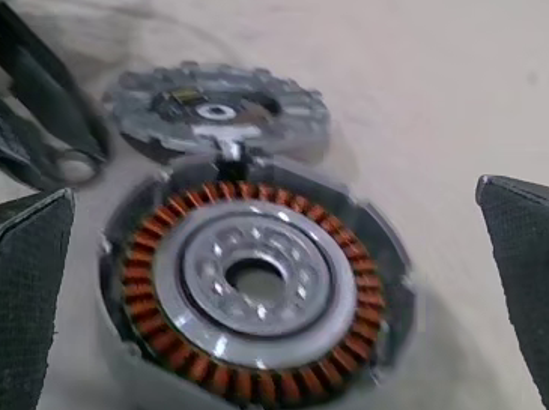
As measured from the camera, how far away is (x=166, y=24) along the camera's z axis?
0.319 m

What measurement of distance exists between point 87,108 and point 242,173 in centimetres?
6.7

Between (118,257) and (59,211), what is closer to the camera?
(59,211)

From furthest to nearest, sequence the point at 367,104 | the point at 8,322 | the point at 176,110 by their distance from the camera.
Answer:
the point at 367,104
the point at 176,110
the point at 8,322

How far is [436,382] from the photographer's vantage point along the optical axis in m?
0.192

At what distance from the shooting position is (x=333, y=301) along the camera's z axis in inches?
6.88

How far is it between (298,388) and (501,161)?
174 millimetres

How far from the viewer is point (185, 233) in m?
0.182

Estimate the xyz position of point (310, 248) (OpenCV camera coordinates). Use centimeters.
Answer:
(1.1, 1.3, 18.6)

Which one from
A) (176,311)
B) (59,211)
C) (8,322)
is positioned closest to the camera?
(8,322)

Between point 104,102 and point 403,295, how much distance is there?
14.5 centimetres

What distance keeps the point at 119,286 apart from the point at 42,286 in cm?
8.1

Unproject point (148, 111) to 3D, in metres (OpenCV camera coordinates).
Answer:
(-0.050, -0.037, 0.233)

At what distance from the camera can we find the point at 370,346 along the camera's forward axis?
0.550 feet

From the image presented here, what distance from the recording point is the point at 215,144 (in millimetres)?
207

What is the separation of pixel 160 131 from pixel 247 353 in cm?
9.5

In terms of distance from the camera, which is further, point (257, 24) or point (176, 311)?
point (257, 24)

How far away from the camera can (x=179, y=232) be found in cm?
18.2

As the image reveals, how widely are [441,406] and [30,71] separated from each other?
0.181 metres

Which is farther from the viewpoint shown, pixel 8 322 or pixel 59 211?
pixel 59 211

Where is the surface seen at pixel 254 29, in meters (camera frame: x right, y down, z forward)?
(-0.011, -0.101, 0.332)

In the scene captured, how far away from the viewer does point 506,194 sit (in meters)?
0.096

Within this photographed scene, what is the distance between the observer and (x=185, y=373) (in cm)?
15.3
